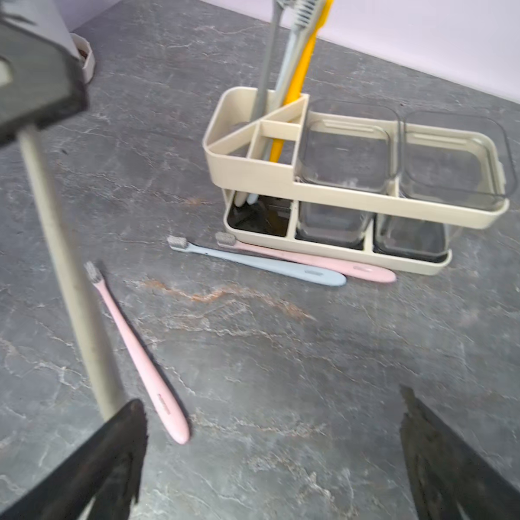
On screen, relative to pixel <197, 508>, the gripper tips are higher.
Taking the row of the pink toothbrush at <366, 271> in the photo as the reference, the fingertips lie below it.
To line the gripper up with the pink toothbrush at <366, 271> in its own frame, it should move 91 mm to the right and 56 mm down.
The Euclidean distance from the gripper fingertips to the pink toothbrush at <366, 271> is 217 mm.
